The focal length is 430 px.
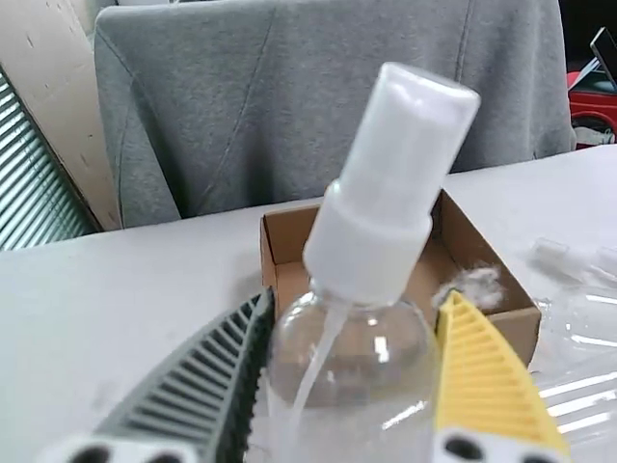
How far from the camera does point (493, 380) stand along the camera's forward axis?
0.097 metres

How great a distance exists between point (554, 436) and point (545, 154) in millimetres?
592

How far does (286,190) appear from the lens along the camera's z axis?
0.534 metres

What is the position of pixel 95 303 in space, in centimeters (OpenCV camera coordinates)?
(-21.7, 7.2, 44.2)

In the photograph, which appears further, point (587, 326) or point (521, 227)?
point (521, 227)

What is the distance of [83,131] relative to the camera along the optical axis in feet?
4.390

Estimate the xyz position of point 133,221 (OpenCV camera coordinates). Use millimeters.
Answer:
(-218, -13, 539)

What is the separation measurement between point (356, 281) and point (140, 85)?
430mm

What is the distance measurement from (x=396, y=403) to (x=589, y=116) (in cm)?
89.1

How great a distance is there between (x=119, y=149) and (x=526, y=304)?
426 millimetres

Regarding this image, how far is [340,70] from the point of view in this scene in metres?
0.444

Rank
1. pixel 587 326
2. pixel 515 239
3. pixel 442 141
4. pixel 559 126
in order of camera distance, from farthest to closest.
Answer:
pixel 559 126
pixel 515 239
pixel 587 326
pixel 442 141

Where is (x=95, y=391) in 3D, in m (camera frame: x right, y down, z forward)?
(-0.167, 0.124, 0.341)

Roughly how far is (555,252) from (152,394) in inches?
14.29

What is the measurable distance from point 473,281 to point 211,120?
314 millimetres

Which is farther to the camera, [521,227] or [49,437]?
[521,227]

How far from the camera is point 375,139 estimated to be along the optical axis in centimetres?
8.9

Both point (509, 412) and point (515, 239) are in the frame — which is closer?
point (509, 412)

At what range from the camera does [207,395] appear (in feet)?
0.302

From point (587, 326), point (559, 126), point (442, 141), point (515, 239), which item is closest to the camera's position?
point (442, 141)

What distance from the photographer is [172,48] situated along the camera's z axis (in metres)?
0.435

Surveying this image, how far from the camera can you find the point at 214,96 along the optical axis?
460mm

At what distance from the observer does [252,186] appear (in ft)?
1.774
